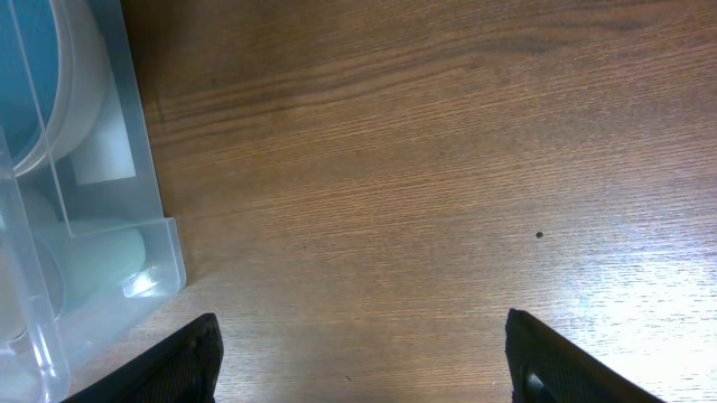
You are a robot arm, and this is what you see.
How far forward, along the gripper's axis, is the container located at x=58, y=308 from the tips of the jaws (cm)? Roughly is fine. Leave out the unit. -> 10
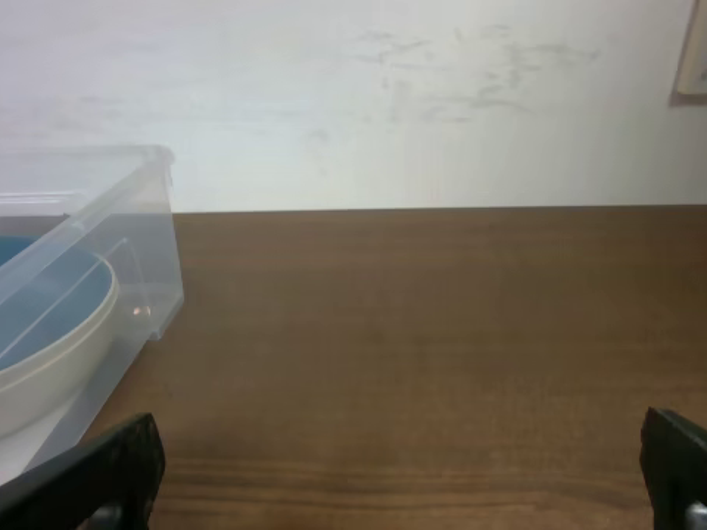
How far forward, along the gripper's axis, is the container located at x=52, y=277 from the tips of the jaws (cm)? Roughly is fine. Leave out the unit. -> 15
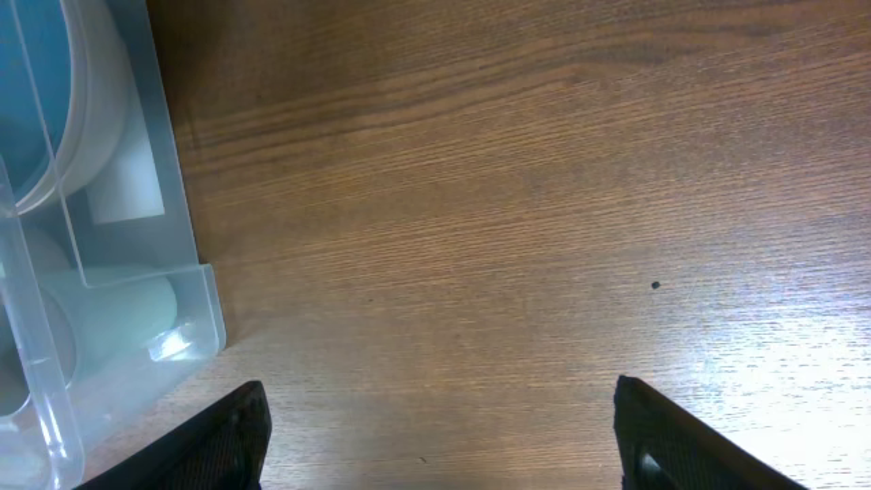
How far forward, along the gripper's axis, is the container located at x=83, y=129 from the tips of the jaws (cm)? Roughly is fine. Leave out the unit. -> 19
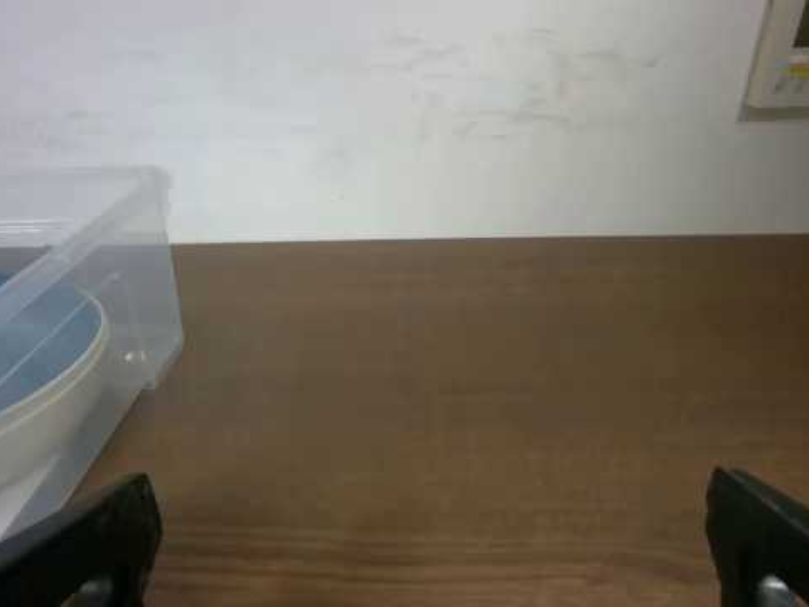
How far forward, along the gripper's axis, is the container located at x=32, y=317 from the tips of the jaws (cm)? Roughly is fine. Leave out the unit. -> 15
